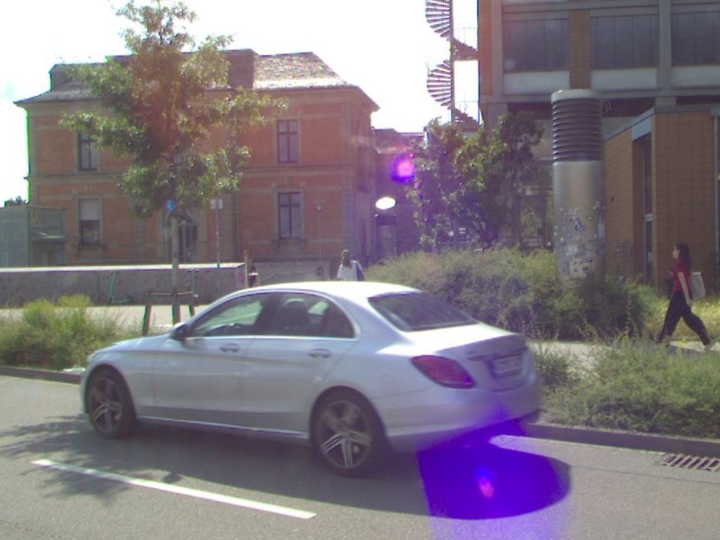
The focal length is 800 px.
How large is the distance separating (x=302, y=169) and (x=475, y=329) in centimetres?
4133

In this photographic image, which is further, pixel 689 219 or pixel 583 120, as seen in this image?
pixel 689 219

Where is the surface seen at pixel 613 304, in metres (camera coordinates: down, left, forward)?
(0.57, -4.44, 13.60)

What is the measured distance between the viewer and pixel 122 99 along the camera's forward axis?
11.6 m

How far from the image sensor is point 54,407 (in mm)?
9682

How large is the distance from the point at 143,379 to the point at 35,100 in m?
46.9

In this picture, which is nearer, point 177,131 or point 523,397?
point 523,397

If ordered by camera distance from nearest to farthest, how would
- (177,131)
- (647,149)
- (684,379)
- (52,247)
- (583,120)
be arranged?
(684,379) → (177,131) → (583,120) → (647,149) → (52,247)

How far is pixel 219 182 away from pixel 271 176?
35604mm

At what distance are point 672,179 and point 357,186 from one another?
28684 mm

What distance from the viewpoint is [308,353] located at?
636 cm

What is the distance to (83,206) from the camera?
49975mm

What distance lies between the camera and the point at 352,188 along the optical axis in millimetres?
46252

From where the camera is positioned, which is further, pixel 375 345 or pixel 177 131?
pixel 177 131

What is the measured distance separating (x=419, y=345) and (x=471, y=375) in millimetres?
467

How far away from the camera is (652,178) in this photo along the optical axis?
22.8m

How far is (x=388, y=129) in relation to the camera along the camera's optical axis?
3091 inches

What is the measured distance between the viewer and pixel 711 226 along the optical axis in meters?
20.0

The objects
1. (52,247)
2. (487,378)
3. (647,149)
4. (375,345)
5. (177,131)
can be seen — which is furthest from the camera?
(52,247)

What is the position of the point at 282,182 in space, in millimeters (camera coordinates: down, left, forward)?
(-4921, 4410, 47168)

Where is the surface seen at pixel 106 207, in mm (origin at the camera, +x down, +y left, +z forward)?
(-3605, 15017, 49417)

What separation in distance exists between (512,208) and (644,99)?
7.00 meters

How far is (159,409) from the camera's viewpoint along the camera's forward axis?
24.2ft
